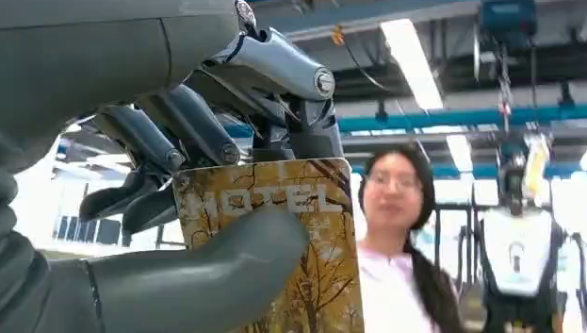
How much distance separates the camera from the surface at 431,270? 95.0 centimeters
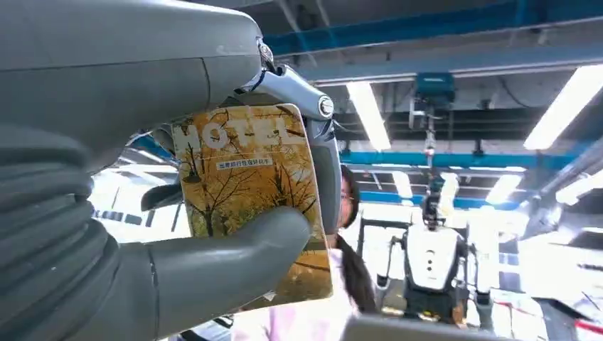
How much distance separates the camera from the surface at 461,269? 167.9 centimeters
